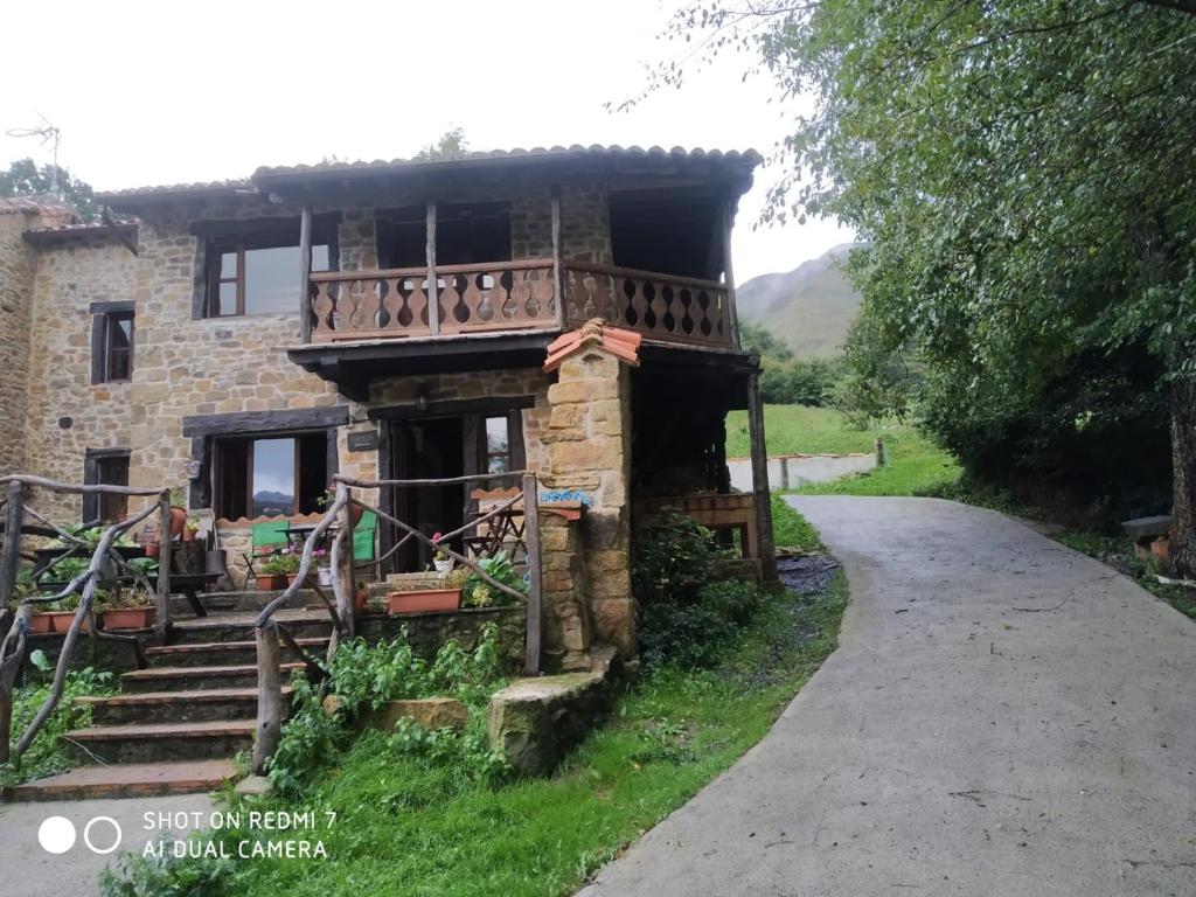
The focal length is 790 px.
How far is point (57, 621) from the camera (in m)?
5.727
